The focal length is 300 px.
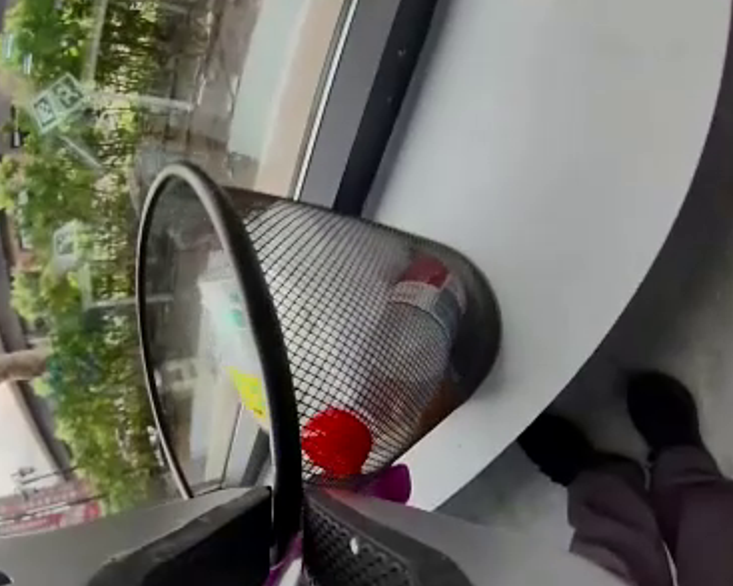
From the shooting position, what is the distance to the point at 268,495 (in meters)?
0.082

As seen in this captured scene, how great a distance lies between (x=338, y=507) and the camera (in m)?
0.076

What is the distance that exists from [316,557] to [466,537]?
0.048 metres

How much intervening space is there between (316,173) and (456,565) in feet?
1.175

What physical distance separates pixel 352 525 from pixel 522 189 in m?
0.282

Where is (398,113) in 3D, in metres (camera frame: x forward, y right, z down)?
(0.325, 0.042, -0.197)

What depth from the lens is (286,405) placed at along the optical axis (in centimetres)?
8.9

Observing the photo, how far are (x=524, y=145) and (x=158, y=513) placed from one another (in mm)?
338

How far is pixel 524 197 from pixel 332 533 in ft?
0.928

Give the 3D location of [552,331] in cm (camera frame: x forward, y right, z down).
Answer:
(25.0, 15.8, 2.7)

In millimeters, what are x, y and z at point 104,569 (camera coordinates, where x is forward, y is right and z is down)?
(30, -51, 57)

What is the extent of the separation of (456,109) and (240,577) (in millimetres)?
372

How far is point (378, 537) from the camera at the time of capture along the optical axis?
63 mm

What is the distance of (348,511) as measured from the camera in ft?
0.246

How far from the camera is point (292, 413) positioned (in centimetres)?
8.9

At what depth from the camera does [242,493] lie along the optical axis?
0.080m

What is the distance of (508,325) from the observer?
0.275m

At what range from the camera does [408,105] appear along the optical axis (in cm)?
31.6
